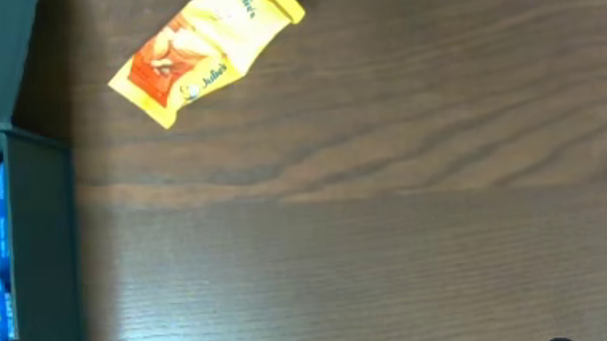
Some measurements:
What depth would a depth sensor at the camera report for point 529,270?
34.9 cm
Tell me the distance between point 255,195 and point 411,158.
10.7 cm
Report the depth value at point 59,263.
30.6 cm
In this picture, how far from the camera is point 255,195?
34.2 cm
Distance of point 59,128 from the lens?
33.8 cm
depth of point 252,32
32.2 cm
